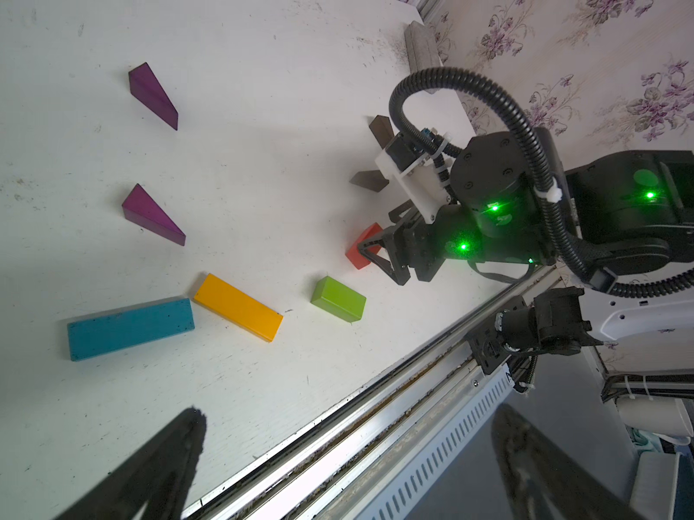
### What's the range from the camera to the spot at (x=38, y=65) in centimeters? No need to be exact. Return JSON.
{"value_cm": 29}

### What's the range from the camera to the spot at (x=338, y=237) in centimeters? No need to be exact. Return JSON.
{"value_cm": 42}

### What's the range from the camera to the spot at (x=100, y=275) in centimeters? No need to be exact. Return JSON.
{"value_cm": 27}

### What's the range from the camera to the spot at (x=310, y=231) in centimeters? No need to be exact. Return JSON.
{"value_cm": 40}

